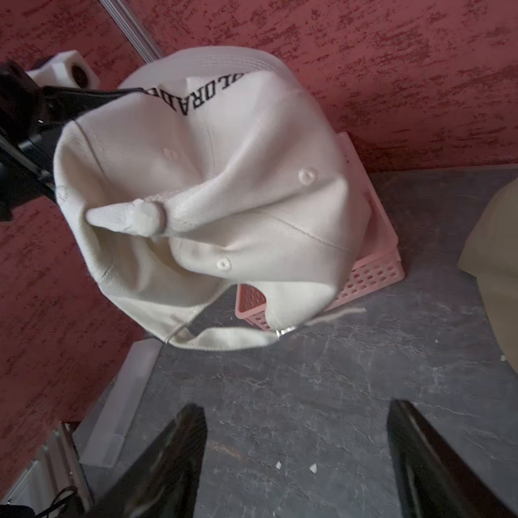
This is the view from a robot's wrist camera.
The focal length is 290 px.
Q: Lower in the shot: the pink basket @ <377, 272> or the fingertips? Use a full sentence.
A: In the shot, the fingertips appear lower than the pink basket @ <377, 272>.
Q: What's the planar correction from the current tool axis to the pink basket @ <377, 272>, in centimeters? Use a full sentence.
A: In gripper coordinates, pointing the fingers straight at the pink basket @ <377, 272> calls for a shift of 11.3 cm right and 11.3 cm down.
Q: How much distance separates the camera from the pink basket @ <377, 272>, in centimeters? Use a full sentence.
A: The z-distance from the camera to the pink basket is 40.1 cm.
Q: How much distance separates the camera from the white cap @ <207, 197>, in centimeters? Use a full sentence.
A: The z-distance from the camera to the white cap @ <207, 197> is 15.3 cm.
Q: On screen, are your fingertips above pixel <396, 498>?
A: Yes.
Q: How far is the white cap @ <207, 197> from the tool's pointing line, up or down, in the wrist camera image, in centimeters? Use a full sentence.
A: Aligning the fingers with the white cap @ <207, 197>, as seen in the wrist camera, takes a vertical move of 4.5 cm up.
